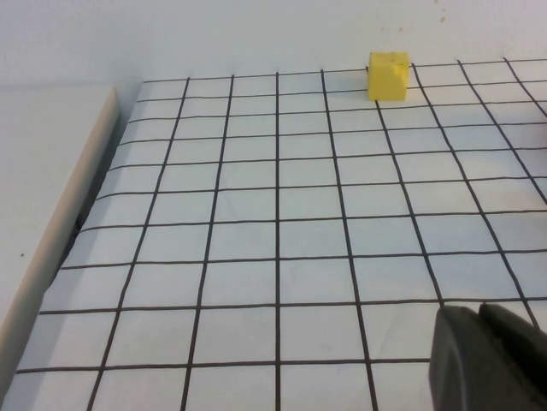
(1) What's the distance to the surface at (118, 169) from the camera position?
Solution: Approx. 0.511 m.
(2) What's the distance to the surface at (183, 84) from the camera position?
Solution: Approx. 0.646 m.
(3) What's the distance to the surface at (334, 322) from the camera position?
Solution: Approx. 0.360 m.
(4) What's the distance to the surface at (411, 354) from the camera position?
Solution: Approx. 0.339 m.
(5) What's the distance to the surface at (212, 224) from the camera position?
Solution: Approx. 0.443 m.
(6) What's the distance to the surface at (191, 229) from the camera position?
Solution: Approx. 0.439 m.
